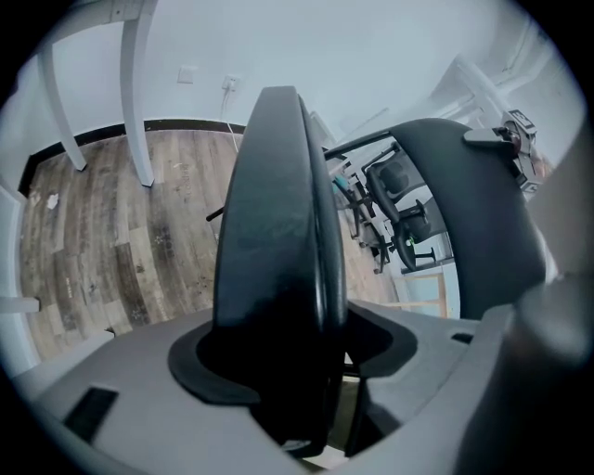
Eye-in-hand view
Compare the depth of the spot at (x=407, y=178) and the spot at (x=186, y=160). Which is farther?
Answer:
the spot at (x=407, y=178)
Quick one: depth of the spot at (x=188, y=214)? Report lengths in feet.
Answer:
2.0 feet
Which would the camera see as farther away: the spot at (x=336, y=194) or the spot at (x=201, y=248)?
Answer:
the spot at (x=336, y=194)
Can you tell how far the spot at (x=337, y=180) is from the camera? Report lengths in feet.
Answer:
5.2 feet
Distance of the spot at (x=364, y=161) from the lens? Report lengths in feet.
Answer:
5.7 feet
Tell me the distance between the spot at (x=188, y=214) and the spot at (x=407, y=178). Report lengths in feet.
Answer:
6.3 feet
